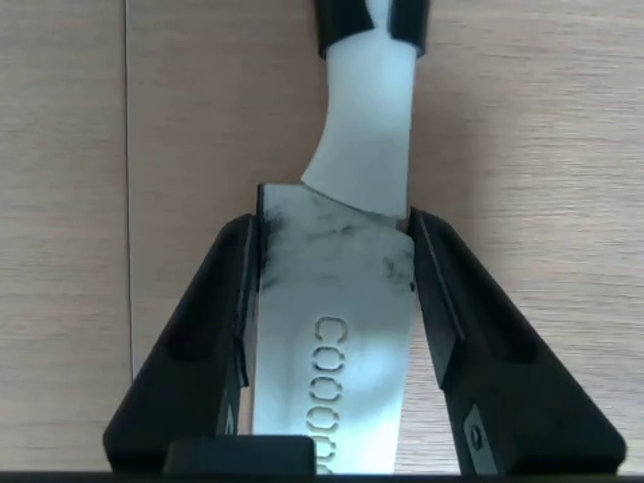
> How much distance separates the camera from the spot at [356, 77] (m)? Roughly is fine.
0.11
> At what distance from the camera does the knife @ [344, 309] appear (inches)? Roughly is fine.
5
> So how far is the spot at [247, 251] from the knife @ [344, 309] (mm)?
32
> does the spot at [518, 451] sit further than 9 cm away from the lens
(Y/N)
N.
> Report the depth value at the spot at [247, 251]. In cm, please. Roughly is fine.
11
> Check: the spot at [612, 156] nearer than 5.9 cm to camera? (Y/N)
N.
